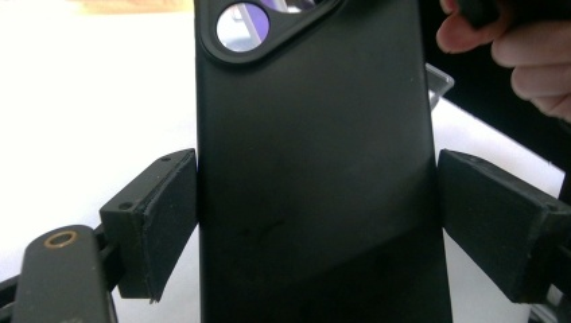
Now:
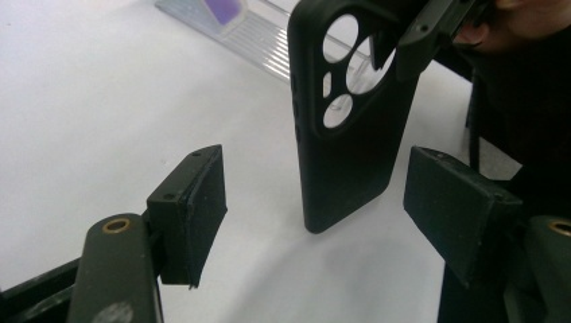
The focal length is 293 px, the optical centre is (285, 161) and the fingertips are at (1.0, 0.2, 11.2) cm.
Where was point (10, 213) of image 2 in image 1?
out of view
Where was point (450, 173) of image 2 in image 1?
[490, 179]
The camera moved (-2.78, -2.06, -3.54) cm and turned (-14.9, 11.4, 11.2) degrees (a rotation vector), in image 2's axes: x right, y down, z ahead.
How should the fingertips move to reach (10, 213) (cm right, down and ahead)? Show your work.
Same point in image 1: out of view, so can't triangulate
Estimated depth ≈ 18.3 cm
Right of the camera ≈ -17.4 cm
Down from the camera ≈ 3.3 cm
From the fingertips = (right, down, depth) - fingertips = (-17.4, 3.3, 18.3) - (1.0, 0.2, 11.2) = (-18.4, 3.1, 7.1) cm
Between the fingers? no
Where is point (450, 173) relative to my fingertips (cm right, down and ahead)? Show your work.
Same point in image 1: (490, 179)
Lens distortion: small
With the camera's turn undone = (490, 179) rotated by (14.9, -11.4, -11.2) degrees = (411, 72)
Shift in y = 72 - 173 = -101 px
Pixels from centre = 72 - 161 = -89 px
Depth = (focal length · move down - pixels from centre · move ahead) / shift = (293 · (-2.06) - (-89) · (-3.54)) / (-101) = (-603.58 - 315.06) / (-101) = -918.64 / (-101) = 9.1 cm
Right of the camera = (x - centre x) · depth / focal length = (450 - 285) · 9.1 / 293 = 5.1 cm
Down from the camera = (y - centre y) · depth / focal length = (173 - 161) · 9.1 / 293 = 0.4 cm
From the fingertips = (right, down, depth) - fingertips = (5.1, 0.4, 9.1) - (1.0, 0.2, 11.2) = (4.1, 0.2, -2.1) cm
Between the fingers? maybe
